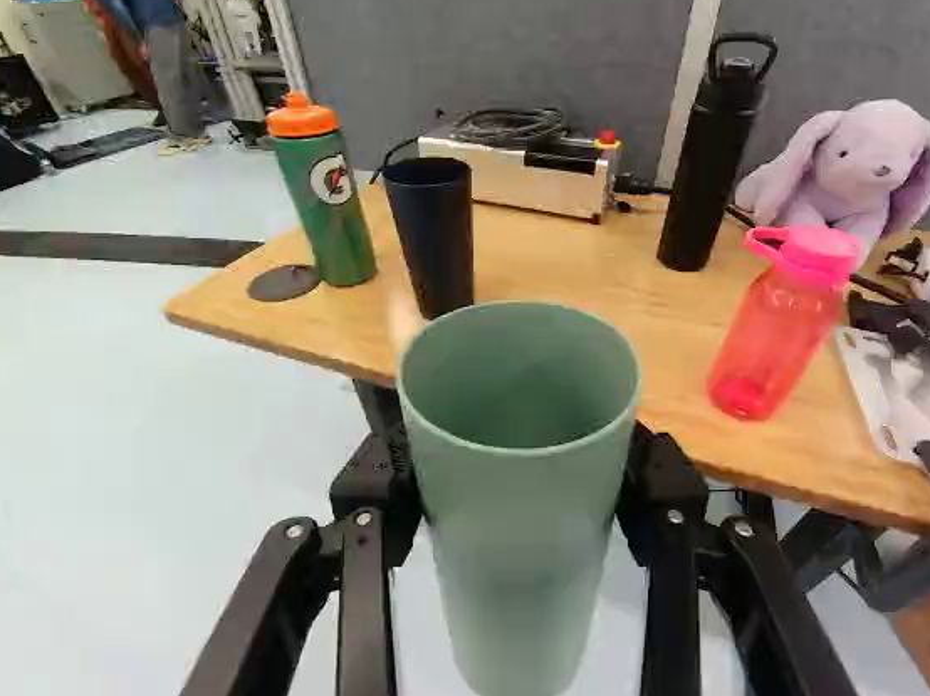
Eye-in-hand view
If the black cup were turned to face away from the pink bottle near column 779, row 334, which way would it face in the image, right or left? left
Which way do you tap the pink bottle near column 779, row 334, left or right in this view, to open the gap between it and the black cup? right
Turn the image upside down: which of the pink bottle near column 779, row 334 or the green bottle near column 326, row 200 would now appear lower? the green bottle
